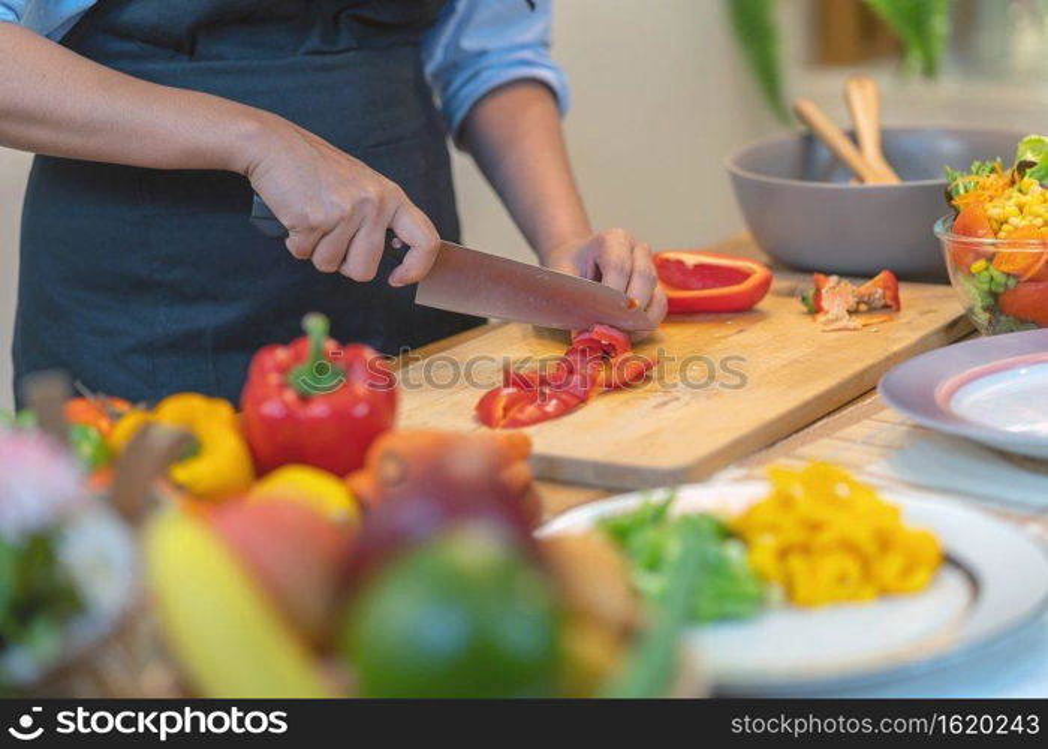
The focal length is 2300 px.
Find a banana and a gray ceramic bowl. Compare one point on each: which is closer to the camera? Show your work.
Banana: pixel (222, 617), depth ≈ 93.8 cm
Gray ceramic bowl: pixel (848, 211), depth ≈ 190.2 cm
Comparison: 93.8 < 190.2
Closer to the camera: banana
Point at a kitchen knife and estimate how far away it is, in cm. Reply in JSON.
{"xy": [502, 288], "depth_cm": 169.2}
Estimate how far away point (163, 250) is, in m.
1.80
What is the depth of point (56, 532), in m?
0.98
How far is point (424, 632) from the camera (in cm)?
92.4
